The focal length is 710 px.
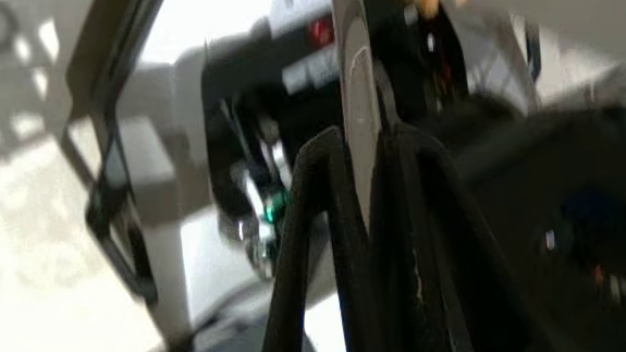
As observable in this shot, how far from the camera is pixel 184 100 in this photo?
2.214 feet

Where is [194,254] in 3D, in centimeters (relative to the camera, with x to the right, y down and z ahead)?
(-13.0, 8.5, 75.8)

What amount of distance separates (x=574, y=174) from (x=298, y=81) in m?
0.320

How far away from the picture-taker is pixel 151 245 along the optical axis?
74.8 cm

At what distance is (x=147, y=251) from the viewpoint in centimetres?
77.1

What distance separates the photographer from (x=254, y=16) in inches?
26.23

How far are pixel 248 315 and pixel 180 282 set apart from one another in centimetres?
33.0

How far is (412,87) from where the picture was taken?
2.561 feet

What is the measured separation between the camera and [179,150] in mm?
696

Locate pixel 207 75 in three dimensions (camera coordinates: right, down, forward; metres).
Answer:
(-0.102, -0.094, 0.667)

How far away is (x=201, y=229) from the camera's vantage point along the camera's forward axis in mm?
746

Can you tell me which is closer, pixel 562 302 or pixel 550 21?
pixel 550 21

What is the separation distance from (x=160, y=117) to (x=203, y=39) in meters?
0.084

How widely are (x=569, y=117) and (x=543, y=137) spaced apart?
0.100 feet

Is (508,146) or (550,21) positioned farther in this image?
(508,146)

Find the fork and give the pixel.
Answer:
(347, 5)

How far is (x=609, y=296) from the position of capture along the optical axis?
386mm
